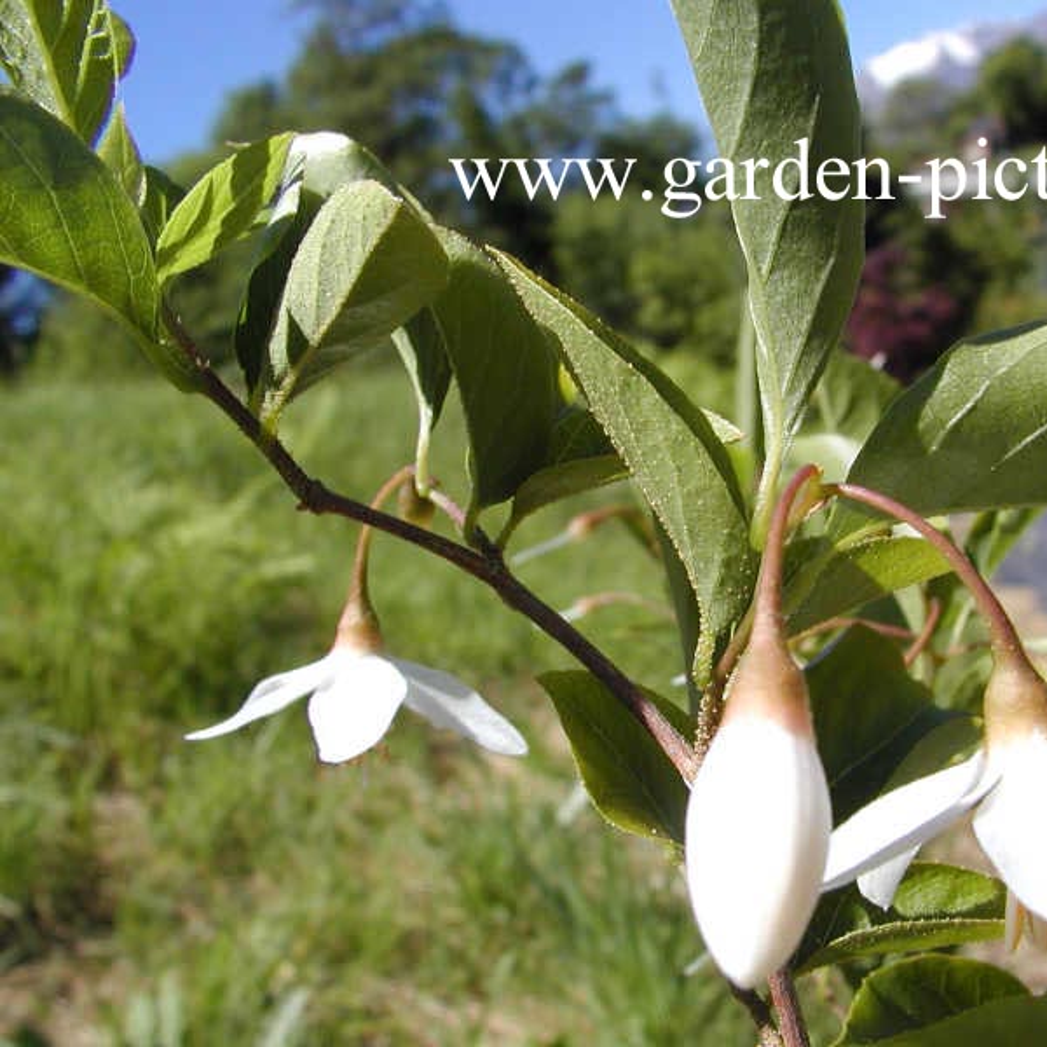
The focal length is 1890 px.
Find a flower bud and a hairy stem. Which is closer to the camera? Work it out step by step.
Flower bud: pixel (759, 819), depth ≈ 10.2 cm
Hairy stem: pixel (445, 550), depth ≈ 13.1 cm
Compare the depths: 10.2 < 13.1
Closer to the camera: flower bud
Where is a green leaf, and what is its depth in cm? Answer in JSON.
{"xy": [656, 454], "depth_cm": 11.6}
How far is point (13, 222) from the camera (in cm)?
12.1
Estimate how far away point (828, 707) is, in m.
0.154
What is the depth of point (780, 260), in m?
0.120
